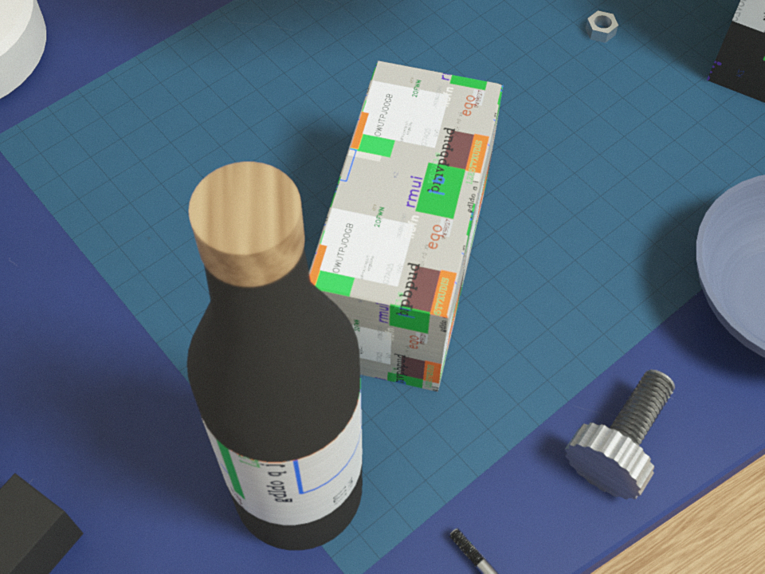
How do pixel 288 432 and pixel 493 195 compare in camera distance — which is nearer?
pixel 288 432

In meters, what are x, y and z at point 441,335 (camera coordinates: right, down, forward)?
(0.026, 0.021, 0.447)

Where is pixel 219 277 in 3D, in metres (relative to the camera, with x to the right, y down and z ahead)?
(-0.045, -0.003, 0.282)

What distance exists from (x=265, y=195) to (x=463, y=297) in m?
0.26

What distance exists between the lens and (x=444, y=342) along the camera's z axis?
452 millimetres

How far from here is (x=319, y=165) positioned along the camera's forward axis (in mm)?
567

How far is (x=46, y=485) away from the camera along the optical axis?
1.559ft

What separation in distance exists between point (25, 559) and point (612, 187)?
349 millimetres

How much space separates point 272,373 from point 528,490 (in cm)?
19.8

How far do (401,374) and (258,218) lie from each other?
0.757 ft

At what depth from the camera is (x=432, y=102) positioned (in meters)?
0.49

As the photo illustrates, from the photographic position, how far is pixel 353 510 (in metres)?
0.46

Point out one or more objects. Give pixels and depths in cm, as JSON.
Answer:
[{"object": "box", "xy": [408, 218], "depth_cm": 45.6}, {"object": "nut", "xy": [603, 21], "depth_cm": 61.7}]

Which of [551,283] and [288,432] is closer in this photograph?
[288,432]

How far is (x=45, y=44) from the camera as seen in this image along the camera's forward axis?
0.60 meters

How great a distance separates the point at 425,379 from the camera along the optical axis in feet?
1.61

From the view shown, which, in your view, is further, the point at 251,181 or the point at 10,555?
the point at 10,555

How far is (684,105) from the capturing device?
1.937 ft
